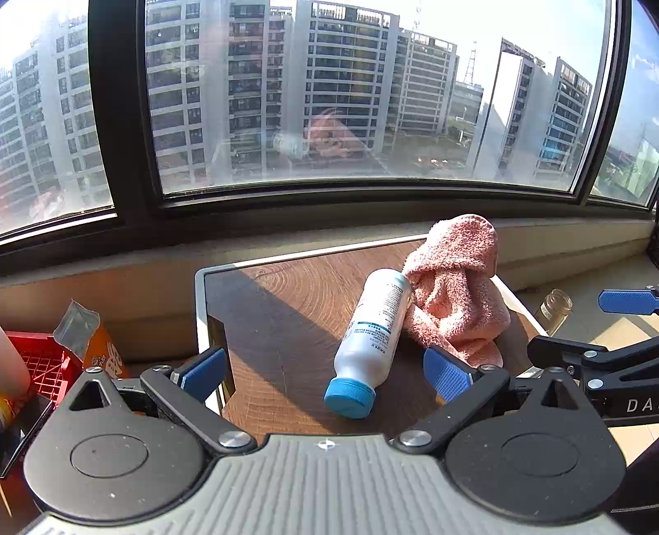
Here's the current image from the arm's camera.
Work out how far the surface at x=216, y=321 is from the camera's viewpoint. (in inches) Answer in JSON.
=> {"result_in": 13.7}
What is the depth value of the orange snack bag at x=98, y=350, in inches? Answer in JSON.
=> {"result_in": 13.8}
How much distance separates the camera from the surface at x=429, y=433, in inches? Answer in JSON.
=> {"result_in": 2.5}
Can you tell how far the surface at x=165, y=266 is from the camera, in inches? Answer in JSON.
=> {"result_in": 17.1}
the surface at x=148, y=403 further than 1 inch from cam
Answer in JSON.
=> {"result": true}
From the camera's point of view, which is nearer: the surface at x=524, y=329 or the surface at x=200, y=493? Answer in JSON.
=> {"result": "surface at x=200, y=493"}
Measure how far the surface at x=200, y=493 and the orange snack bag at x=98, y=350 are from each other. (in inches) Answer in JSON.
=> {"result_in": 16.7}
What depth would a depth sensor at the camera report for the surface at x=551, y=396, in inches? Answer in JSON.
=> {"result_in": 3.0}
